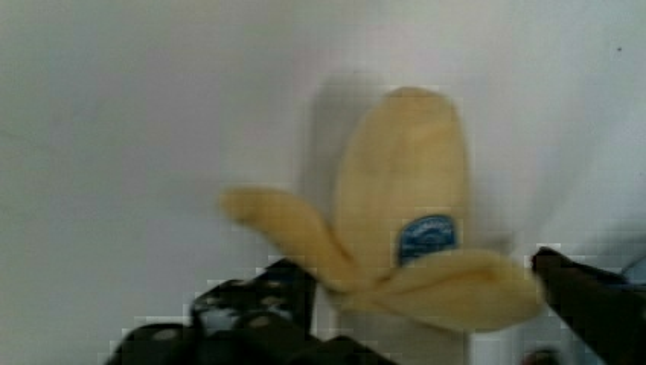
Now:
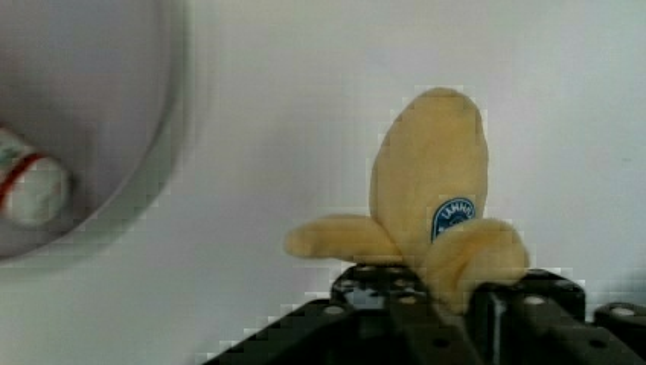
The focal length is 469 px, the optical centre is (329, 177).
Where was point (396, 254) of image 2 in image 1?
moved
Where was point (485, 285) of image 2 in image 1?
on the gripper
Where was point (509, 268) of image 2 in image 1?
on the gripper
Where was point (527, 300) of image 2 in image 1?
on the gripper
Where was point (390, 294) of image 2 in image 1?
on the gripper
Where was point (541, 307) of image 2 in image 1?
on the gripper
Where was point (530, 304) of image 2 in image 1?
on the gripper
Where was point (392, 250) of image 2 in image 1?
moved
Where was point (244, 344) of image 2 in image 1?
on the gripper
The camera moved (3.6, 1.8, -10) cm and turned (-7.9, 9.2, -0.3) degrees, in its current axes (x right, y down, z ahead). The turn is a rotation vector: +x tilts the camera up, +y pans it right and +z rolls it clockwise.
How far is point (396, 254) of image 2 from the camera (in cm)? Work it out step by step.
In image 1: it moved, so can't triangulate
Depth by eye: about 16.4 cm
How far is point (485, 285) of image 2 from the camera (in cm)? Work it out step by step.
In image 1: it moves with the camera, so can't triangulate
Depth by eye: about 13.3 cm
